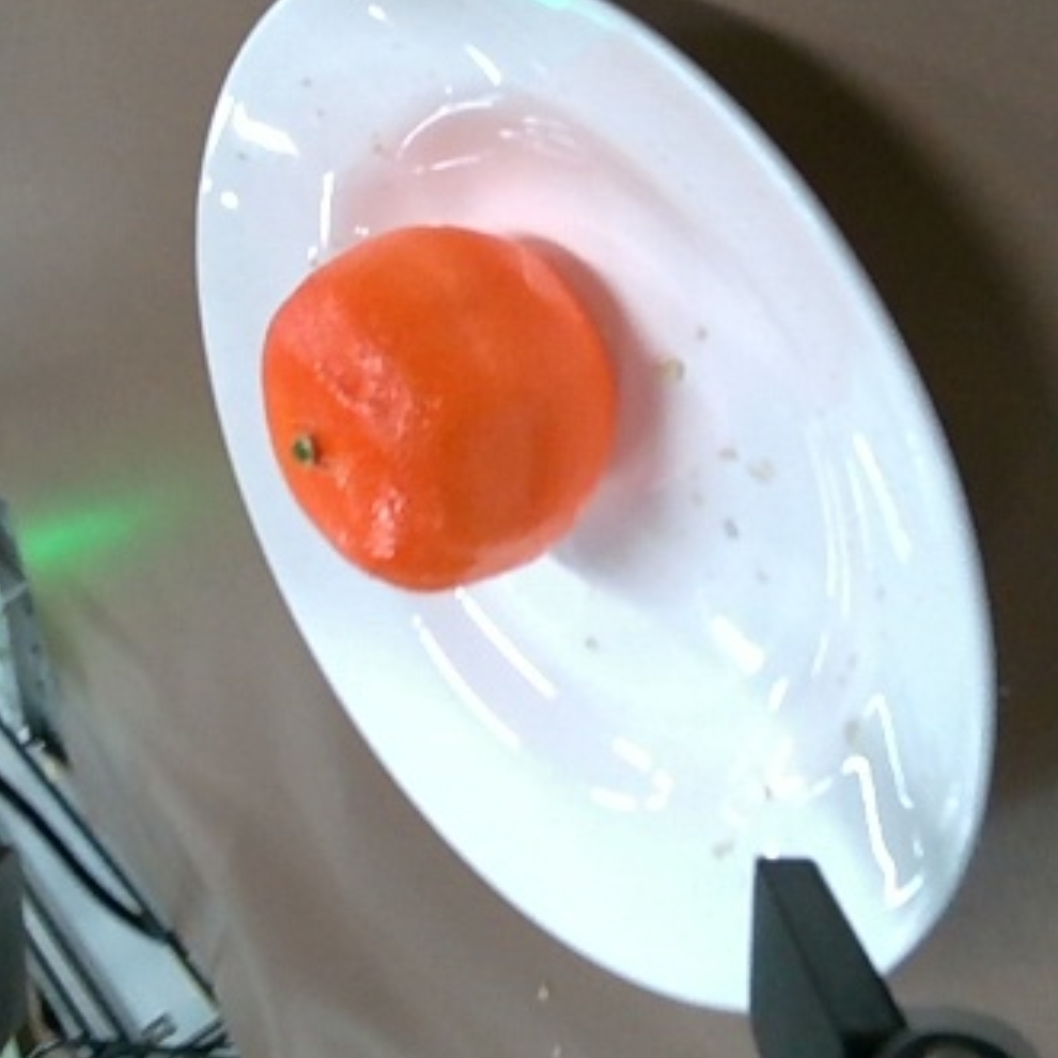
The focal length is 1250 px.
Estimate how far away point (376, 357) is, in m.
0.226
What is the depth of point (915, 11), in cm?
18.1
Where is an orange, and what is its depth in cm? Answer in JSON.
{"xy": [440, 370], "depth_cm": 22.3}
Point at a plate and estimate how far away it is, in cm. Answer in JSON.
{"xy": [738, 674], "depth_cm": 25.0}
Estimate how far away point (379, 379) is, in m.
0.226
